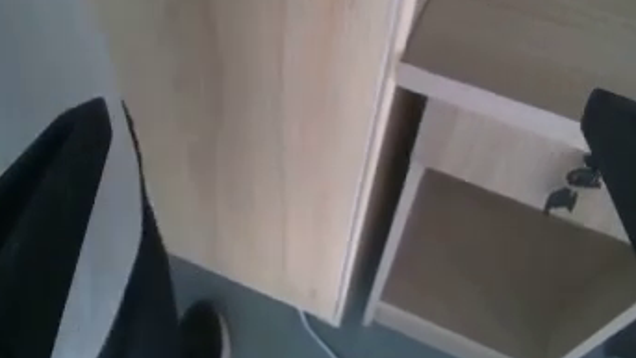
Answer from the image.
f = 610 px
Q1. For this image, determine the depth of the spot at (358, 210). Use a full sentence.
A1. The camera is separated from the spot at (358, 210) by 67.9 cm.

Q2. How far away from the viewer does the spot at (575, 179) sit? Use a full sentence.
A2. The camera's distance to the spot at (575, 179) comes out to 50.5 cm.

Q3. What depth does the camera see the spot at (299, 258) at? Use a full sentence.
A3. From where the picture was taken, the spot at (299, 258) is about 83.8 cm away.

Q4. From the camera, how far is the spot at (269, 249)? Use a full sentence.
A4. The distance from the camera to the spot at (269, 249) is 85.5 cm.

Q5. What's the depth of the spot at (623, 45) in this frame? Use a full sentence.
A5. The picture puts the spot at (623, 45) at a depth of 50.6 cm.

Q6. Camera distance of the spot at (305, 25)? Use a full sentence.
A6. The depth of the spot at (305, 25) is 47.6 cm.

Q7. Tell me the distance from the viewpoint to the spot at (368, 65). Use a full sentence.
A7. The estimated depth of the spot at (368, 65) from the camera is 48.8 cm.

